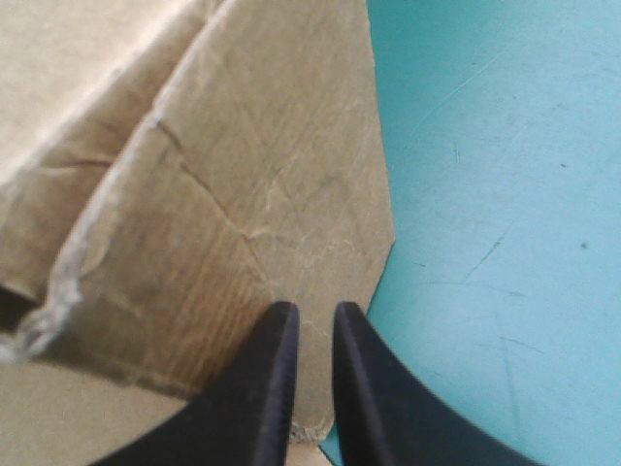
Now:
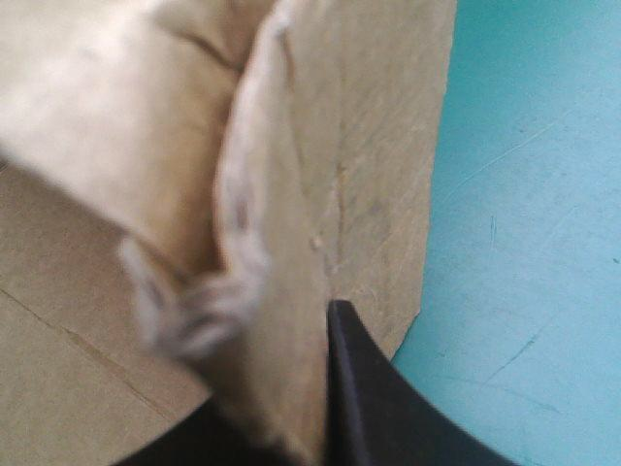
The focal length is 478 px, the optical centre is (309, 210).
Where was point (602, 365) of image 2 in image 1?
[558, 253]
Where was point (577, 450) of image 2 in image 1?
[544, 325]
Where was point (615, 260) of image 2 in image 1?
[563, 165]
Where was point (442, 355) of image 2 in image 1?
[424, 266]
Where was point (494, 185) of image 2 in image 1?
[454, 115]
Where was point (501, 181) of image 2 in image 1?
[460, 110]
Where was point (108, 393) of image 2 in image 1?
hidden
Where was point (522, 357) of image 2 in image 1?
[491, 257]
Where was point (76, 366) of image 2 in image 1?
hidden
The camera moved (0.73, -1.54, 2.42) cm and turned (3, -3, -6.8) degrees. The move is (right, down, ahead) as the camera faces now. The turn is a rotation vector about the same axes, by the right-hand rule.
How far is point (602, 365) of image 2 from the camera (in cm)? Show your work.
In image 1: (558, 253)
Lens distortion: small
Corrected for the turn = (558, 253) rotated by (-3, 3, 6.8) degrees = (584, 312)
Shift in y = 312 − 365 = -53 px
Pixels from centre = 312 − 210 = 102 px
Depth = (focal length × move down − pixels from centre × move ahead) / shift = (478 × (-1.54) − 102 × 2.42) / (-53) = (-736.12 − 246.84) / (-53) = -982.96 / (-53) = 18.5 cm
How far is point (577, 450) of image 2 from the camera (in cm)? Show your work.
In image 1: (544, 325)
Lens distortion: small
Corrected for the turn = (544, 325) rotated by (-3, 3, 6.8) degrees = (562, 385)
Shift in y = 385 − 450 = -65 px
Pixels from centre = 385 − 210 = 175 px
Depth = (focal length × move down − pixels from centre × move ahead) / shift = (478 × (-1.54) − 175 × 2.42) / (-65) = (-736.12 − 423.5) / (-65) = -1159.62 / (-65) = 17.8 cm
